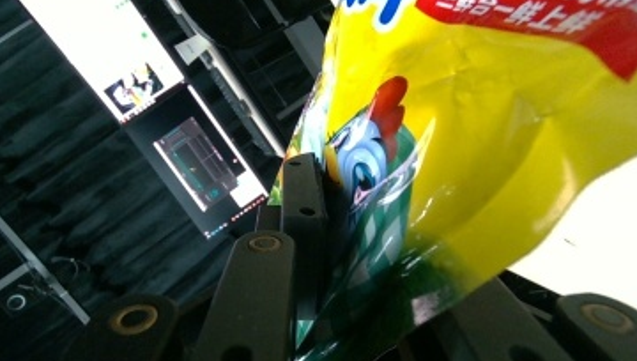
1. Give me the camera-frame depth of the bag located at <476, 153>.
~6 centimeters
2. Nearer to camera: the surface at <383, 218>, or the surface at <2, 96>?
the surface at <383, 218>
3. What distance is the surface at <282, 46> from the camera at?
~191 centimeters
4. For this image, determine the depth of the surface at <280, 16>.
~133 centimeters
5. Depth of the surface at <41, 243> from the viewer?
~218 centimeters
